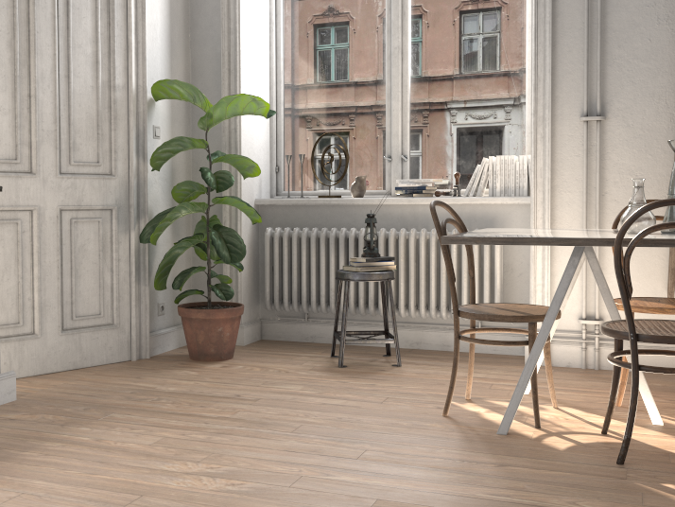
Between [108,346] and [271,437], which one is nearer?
[271,437]

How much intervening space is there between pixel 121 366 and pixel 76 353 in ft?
0.86

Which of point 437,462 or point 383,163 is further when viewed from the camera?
point 383,163

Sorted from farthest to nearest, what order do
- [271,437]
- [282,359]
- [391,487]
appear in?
[282,359]
[271,437]
[391,487]

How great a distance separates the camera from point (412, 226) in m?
5.25

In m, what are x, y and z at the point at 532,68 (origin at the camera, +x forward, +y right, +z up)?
(4.70, 1.08, 1.02)

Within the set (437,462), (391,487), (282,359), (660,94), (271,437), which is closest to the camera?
(391,487)

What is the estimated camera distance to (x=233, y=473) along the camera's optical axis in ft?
9.27

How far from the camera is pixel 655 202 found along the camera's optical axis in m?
2.83

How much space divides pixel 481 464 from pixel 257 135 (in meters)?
3.16

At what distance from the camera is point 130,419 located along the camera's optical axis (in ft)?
11.5

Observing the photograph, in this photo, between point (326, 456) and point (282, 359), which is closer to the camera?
point (326, 456)

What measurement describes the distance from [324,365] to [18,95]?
2.20m

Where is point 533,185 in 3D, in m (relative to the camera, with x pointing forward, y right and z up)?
(4.73, 1.08, 0.38)

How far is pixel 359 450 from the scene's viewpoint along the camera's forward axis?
310 centimetres

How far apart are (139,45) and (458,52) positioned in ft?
6.55

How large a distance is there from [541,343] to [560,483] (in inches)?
25.3

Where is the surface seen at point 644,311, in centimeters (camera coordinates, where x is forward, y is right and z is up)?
(376, 133, -25)

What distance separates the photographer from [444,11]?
535 cm

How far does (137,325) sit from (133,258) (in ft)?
1.30

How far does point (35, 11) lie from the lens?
428cm

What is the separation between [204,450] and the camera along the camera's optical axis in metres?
3.08

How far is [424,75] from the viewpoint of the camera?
5.41 m
